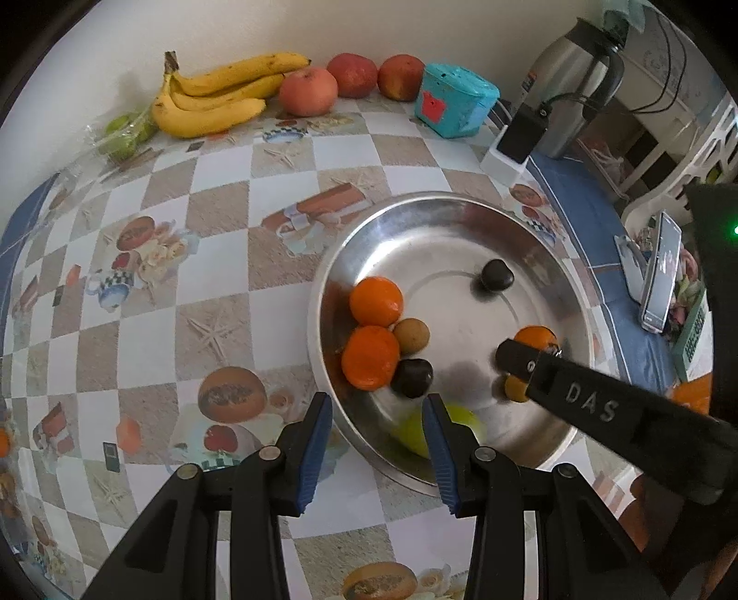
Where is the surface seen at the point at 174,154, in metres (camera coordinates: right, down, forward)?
(-0.244, -0.208, 0.236)

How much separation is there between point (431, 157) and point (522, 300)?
0.188m

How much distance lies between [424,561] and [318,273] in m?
0.221

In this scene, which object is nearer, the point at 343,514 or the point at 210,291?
the point at 343,514

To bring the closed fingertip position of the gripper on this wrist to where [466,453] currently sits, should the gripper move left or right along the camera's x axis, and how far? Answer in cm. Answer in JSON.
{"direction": "right", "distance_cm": 2.9}

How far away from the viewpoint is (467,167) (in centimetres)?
28.6

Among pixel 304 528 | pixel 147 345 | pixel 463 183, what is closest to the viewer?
pixel 304 528

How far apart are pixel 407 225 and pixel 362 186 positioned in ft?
0.228

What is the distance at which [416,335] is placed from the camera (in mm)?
187

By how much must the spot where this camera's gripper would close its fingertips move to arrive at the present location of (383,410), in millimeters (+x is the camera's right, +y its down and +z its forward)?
(7, 23, 57)

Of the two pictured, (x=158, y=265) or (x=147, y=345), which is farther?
(x=158, y=265)

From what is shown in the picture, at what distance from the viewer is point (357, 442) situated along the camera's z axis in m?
0.151

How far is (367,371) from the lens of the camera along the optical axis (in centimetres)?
16.6

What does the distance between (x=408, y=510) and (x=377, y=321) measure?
135 mm

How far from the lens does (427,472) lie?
161mm

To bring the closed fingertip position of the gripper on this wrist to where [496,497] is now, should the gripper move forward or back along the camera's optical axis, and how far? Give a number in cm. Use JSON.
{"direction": "back", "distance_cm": 7.4}

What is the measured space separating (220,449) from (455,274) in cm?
22.9

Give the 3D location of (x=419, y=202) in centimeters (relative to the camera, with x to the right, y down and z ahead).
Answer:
(3.7, -9.9, 21.3)

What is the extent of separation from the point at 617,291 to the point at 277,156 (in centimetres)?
44.5

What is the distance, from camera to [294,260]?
0.708 feet

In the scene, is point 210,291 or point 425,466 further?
point 210,291

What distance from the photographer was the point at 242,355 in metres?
0.188

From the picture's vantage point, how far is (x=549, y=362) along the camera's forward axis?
0.081 m

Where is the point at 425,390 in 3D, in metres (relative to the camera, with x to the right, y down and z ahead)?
(0.034, 0.043, 0.183)

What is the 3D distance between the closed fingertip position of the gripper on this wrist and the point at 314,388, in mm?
71

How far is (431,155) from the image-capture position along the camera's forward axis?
0.281 m

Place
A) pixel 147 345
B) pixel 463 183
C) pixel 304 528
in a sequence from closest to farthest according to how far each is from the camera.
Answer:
1. pixel 304 528
2. pixel 147 345
3. pixel 463 183
